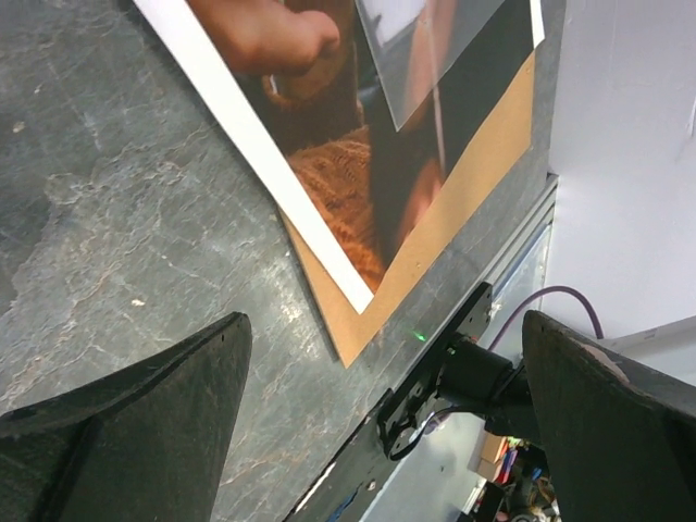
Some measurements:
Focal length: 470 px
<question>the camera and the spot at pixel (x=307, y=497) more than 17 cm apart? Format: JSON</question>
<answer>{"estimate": true}</answer>
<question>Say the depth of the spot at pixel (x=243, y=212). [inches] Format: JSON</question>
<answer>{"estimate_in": 8.6}</answer>
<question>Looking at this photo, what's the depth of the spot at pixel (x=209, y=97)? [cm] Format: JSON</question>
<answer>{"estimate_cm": 18.3}</answer>
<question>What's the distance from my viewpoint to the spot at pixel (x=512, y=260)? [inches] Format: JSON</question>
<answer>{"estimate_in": 22.1}</answer>
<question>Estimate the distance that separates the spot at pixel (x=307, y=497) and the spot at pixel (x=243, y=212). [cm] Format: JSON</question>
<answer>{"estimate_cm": 24.1}</answer>
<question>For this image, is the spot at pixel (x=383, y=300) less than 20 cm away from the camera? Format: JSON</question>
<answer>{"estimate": false}</answer>
